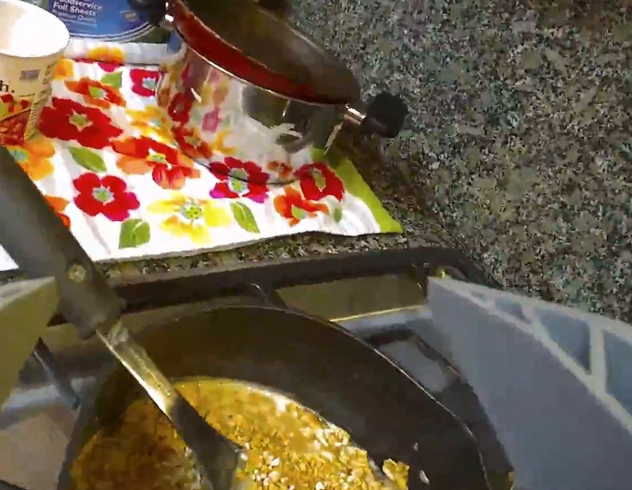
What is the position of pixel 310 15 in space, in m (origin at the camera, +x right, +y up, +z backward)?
(-0.001, 0.328, -0.760)

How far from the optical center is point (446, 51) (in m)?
0.60

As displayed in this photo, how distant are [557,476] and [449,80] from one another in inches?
22.76

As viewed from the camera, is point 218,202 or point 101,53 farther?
point 101,53

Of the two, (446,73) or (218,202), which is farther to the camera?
(446,73)

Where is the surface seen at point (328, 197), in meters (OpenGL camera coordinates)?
(0.014, 0.044, -0.549)

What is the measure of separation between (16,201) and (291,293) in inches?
10.06

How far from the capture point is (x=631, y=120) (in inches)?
18.58

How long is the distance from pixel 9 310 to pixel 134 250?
311 mm

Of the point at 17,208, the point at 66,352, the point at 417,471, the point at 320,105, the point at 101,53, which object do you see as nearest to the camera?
the point at 17,208

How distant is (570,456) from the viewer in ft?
0.25

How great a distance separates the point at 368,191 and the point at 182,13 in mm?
279

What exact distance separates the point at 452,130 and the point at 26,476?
518 mm

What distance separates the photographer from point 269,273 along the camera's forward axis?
395 millimetres

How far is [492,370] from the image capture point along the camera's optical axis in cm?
9.4

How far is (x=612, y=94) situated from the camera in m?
0.48

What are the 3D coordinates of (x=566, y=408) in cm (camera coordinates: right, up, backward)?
(3.4, -2.2, -7.8)

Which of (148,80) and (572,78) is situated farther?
(148,80)

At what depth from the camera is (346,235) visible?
525mm

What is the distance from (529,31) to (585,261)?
0.743 feet

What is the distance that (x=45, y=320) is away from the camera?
9.9 centimetres

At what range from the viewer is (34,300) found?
9.5 centimetres

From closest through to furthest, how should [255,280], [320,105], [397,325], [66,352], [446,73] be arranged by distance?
[66,352] < [255,280] < [397,325] < [320,105] < [446,73]
